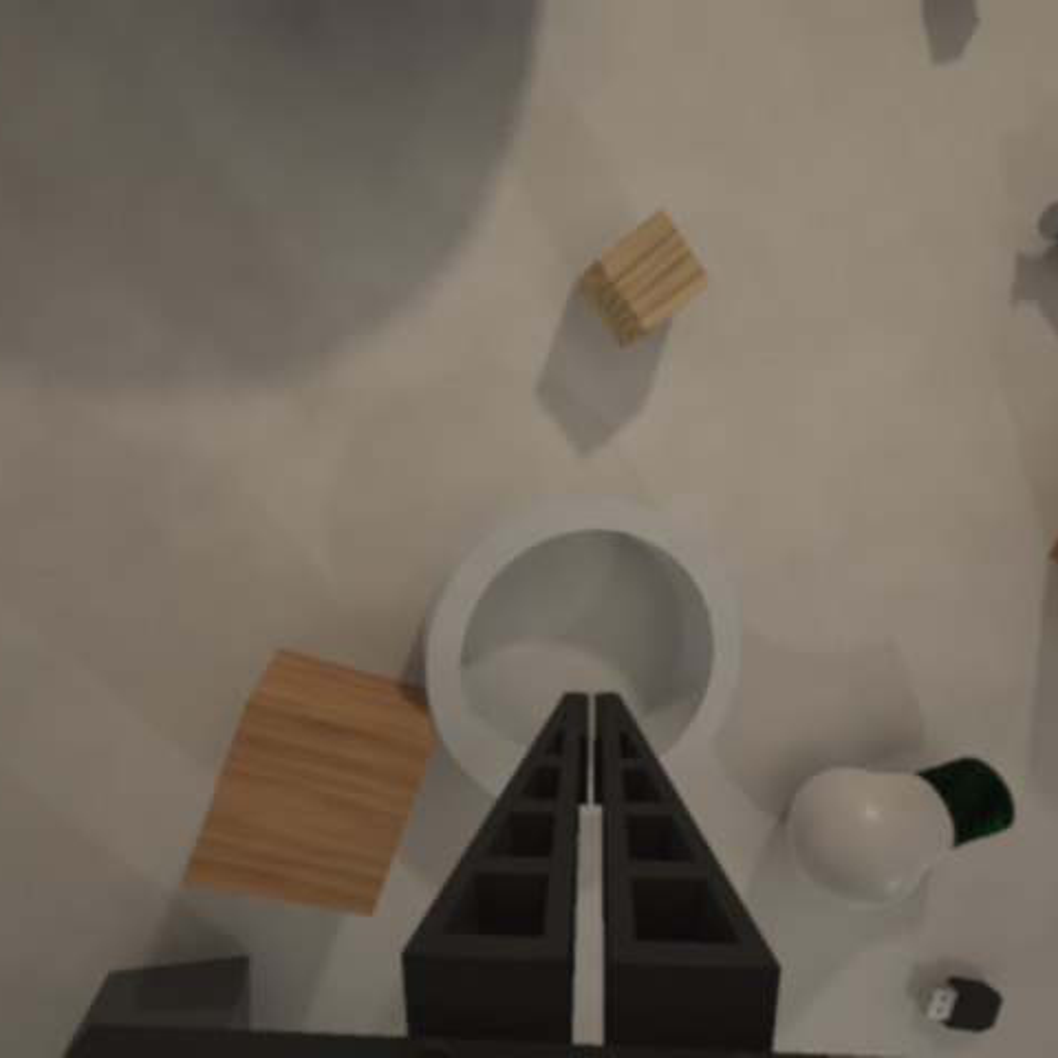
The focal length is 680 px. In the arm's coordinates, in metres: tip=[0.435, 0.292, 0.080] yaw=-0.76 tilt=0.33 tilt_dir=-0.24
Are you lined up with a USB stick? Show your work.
USB stick: at (962, 1003)
Where the gripper would land: (543, 658)
Offset right in the image ≈ 0.167 m
Offset up in the image ≈ -0.146 m
Image right, in the arm's axes = (cos(yaw), sin(yaw)) = (cos(-0.76), sin(-0.76)) = (0.725, -0.689)
Image up, in the arm's axes = (-sin(yaw), cos(yaw)) = (0.689, 0.725)
Move = offset right × image right + offset up × image up = 0.167 × (0.725, -0.689) + (-0.146) × (0.689, 0.725) = (0.020, -0.221) m
Goal = tip + move = (0.435, 0.292) + (0.020, -0.221) = (0.455, 0.071) m
Distance to move = √(0.020² + (-0.221)²) = 0.222 m
Lined up (within 0.02 m)? 0.222 ≥ 0.02, so no
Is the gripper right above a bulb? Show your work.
Bulb: at (891, 825)
Where the gripper would land: (543, 658)
Offset right in the image ≈ 0.102 m
Offset up in the image ≈ -0.048 m
Image right, in the arm's axes = (cos(yaw), sin(yaw)) = (cos(-0.76), sin(-0.76)) = (0.725, -0.689)
Image up, in the arm's axes = (-sin(yaw), cos(yaw)) = (0.689, 0.725)
Move = offset right × image right + offset up × image up = 0.102 × (0.725, -0.689) + (-0.048) × (0.689, 0.725) = (0.041, -0.105) m
Goal = tip + move = (0.435, 0.292) + (0.041, -0.105) = (0.476, 0.187) m
Distance to move = √(0.041² + (-0.105)²) = 0.113 m
Lined up (within 0.02 m)? 0.113 ≥ 0.02, so no
